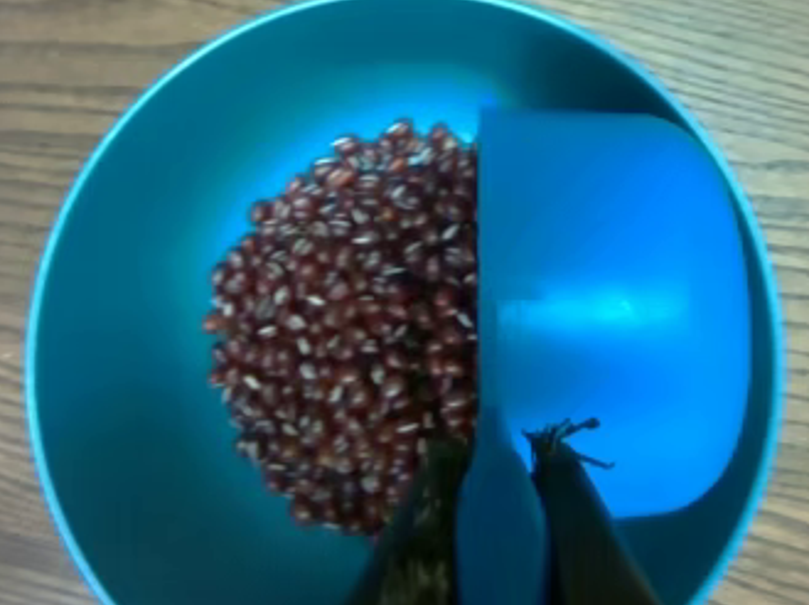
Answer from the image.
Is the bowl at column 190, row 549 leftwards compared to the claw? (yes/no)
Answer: yes
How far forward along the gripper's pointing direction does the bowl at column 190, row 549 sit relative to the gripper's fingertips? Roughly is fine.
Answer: Looks like 0.07 meters.
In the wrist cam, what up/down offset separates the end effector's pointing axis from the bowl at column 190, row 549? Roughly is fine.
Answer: A correction of 0.09 meters down.
